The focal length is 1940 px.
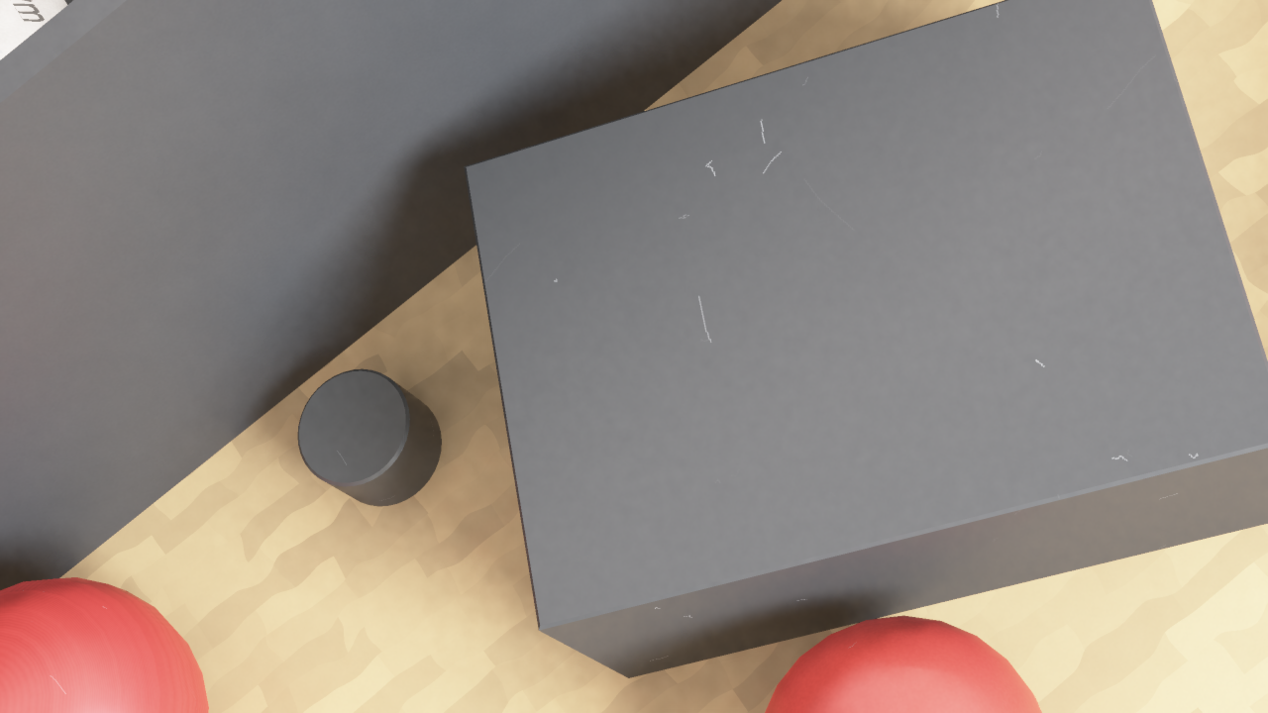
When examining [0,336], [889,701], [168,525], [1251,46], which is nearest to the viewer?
[889,701]

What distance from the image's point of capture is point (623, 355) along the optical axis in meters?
0.46

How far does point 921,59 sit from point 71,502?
0.26 metres

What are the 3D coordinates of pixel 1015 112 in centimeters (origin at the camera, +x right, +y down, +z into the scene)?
(8.8, -5.6, 44.7)

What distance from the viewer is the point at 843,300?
0.45 meters

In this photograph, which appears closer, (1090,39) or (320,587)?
(1090,39)

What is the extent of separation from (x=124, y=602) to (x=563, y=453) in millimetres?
134

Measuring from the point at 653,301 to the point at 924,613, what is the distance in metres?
0.11

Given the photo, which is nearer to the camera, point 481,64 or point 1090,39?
point 1090,39

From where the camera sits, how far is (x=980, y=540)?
0.44 m

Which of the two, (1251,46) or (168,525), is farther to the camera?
(168,525)

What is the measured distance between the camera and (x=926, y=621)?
44.6 centimetres

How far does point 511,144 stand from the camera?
0.53 m

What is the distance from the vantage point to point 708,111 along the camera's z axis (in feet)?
1.54

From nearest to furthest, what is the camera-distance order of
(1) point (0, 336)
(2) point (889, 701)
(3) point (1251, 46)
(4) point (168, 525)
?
(2) point (889, 701), (1) point (0, 336), (3) point (1251, 46), (4) point (168, 525)

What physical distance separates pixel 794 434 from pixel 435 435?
0.14 meters

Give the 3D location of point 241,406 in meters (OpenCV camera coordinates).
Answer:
(-0.112, 0.014, 0.554)

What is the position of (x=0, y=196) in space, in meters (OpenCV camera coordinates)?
(-0.141, -0.036, 0.431)

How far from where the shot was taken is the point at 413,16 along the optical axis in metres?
0.47

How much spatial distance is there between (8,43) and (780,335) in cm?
24.3

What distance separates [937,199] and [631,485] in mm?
97

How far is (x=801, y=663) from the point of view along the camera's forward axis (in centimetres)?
44.5

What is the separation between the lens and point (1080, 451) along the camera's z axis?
1.373 ft
